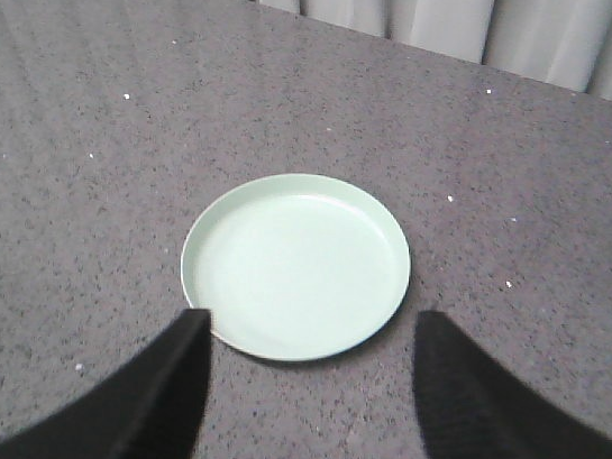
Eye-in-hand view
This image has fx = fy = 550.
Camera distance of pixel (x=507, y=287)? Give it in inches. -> approx. 17.8 inches
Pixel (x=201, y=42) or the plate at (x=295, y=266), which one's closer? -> the plate at (x=295, y=266)
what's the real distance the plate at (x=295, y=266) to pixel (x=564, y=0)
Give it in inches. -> approx. 15.9 inches
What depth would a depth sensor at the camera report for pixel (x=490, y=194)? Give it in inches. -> approx. 20.7 inches
